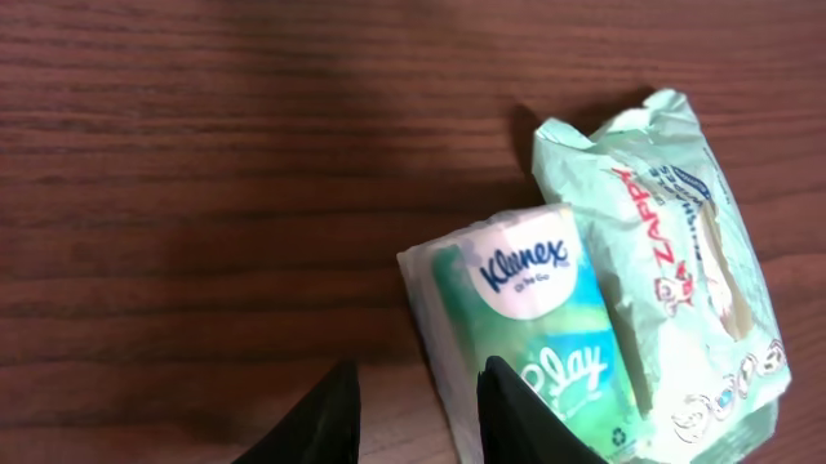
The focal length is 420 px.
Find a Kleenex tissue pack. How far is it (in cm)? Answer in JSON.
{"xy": [529, 321], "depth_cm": 10.7}
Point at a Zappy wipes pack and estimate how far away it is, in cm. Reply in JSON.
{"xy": [671, 284], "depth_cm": 11.8}
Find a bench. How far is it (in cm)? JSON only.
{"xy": [194, 193], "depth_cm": 11.8}
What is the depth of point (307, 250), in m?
0.125
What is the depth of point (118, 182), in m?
0.112
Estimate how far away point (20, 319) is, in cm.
10.1
